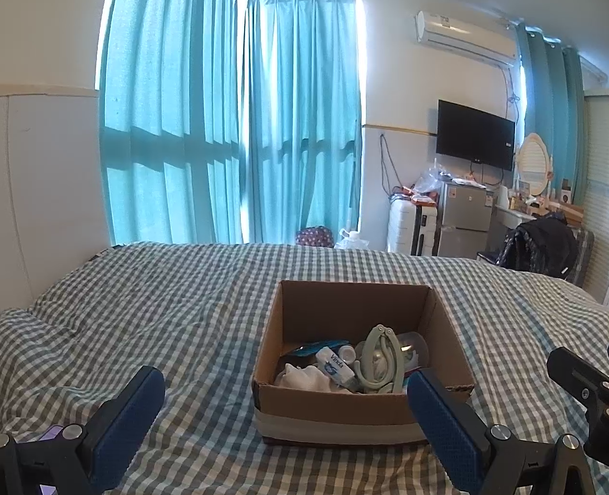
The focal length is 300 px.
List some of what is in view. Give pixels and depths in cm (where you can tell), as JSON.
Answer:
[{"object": "white-and-blue tissue pack", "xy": [335, 365], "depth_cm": 30.5}, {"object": "pale green folding hanger", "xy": [381, 355]}, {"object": "open cardboard box", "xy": [345, 408], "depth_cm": 23.2}, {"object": "white cloth", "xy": [302, 379], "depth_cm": 28.3}]

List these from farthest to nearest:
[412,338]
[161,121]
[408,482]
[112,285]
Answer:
[161,121] → [112,285] → [412,338] → [408,482]

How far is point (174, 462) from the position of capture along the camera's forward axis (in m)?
0.219

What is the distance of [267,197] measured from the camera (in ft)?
7.846

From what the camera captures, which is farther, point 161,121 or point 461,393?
point 161,121

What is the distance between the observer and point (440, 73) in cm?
186.2

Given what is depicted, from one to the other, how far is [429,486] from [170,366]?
359 mm

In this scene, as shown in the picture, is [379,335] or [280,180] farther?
[280,180]

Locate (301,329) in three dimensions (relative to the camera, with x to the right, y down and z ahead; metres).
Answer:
(-0.003, 0.120, 0.422)

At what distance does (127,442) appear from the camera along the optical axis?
63 mm

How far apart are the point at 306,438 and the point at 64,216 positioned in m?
0.741

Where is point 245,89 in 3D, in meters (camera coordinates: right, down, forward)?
(-0.434, -1.259, 2.060)

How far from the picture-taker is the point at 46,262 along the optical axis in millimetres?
503

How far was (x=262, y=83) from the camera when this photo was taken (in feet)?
6.900

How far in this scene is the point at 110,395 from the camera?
28.0 centimetres

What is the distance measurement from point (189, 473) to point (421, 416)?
0.254 m

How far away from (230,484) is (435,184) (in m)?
2.083

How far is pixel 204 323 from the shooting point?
1.447 feet
